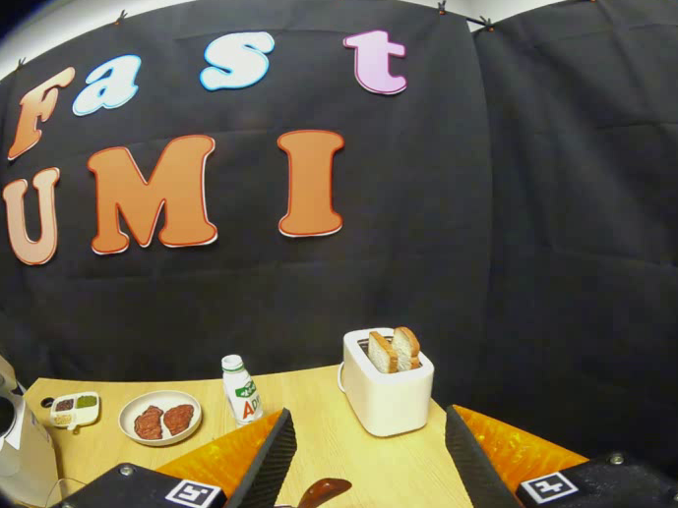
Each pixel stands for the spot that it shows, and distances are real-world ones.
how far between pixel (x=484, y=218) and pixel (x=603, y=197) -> About 42.3 cm
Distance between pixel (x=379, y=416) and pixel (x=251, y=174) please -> About 65.9 cm
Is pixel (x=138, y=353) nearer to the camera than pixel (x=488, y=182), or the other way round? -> Pixel (x=138, y=353)
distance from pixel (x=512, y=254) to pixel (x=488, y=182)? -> About 28.2 cm
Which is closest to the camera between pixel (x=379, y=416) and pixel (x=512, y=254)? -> Pixel (x=379, y=416)
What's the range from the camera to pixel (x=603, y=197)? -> About 51.6 cm
